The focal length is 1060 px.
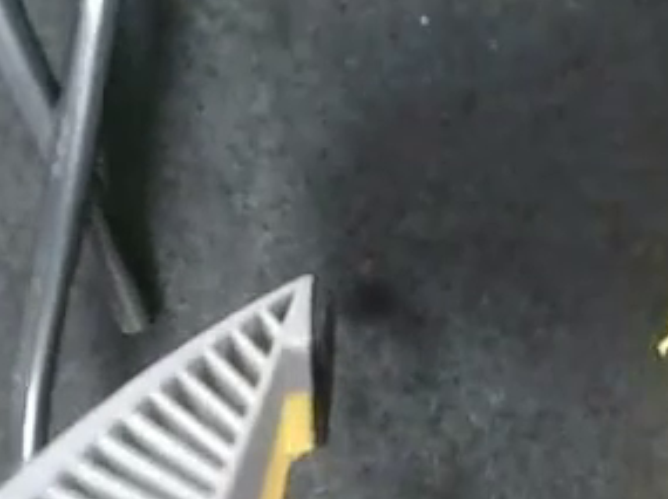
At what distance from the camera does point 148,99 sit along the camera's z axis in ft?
0.411

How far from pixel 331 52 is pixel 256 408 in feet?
0.135

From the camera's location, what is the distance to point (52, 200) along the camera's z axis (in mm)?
123

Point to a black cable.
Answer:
(87, 69)

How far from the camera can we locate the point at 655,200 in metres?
0.120

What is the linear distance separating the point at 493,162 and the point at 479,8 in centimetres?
1.8

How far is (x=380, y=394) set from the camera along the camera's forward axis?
133 millimetres

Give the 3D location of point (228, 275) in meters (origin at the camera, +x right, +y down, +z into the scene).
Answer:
(-0.013, 0.003, 0.131)

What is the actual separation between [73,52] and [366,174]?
0.118ft

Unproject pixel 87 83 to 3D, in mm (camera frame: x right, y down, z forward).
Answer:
(-28, -19, 119)

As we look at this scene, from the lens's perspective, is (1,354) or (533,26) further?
(1,354)

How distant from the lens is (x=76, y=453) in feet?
0.328

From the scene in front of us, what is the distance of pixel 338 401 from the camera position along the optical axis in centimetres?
13.4

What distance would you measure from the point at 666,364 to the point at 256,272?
0.050 m

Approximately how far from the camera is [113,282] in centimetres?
13.3

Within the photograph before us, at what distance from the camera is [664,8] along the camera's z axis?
11.3 centimetres
